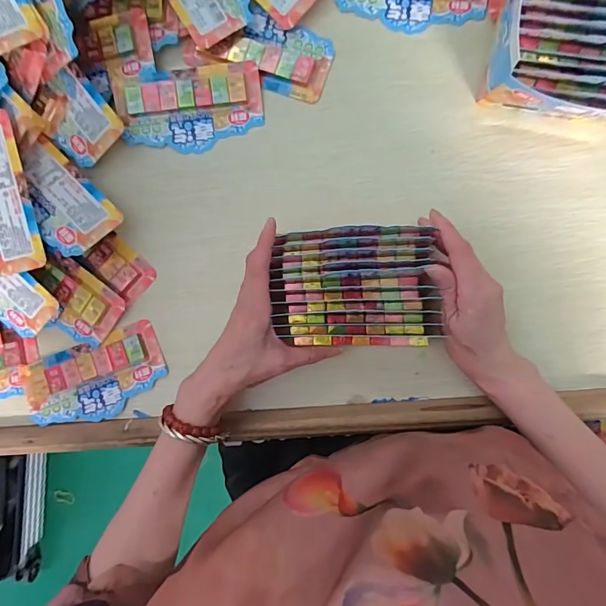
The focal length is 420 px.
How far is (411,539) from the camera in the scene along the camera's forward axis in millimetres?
210

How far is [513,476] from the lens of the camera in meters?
0.260

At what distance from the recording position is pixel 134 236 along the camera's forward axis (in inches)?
17.00

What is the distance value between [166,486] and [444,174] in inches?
14.86

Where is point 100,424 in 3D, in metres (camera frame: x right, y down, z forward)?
(-0.203, 0.122, 0.423)

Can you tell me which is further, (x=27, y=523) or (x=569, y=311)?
(x=27, y=523)

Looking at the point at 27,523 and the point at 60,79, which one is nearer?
the point at 60,79

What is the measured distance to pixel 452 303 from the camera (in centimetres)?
35.6

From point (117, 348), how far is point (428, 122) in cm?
37.9

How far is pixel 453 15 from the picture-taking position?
0.410 meters

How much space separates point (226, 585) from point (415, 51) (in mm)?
462

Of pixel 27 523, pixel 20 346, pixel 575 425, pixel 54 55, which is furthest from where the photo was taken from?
pixel 27 523

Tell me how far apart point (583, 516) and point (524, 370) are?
0.435 ft

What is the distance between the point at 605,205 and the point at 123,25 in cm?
49.3

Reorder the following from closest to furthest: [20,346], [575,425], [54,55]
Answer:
[575,425], [54,55], [20,346]

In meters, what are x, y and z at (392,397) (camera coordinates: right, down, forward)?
(0.087, 0.092, 0.413)

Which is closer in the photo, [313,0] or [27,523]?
[313,0]

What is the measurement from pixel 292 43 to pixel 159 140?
0.538 ft

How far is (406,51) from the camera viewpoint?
1.361ft

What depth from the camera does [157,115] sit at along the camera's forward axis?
1.384 ft

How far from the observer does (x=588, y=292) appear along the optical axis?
0.402 meters

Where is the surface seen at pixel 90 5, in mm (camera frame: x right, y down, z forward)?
(-208, -292, 414)

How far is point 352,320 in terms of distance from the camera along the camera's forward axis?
381 millimetres
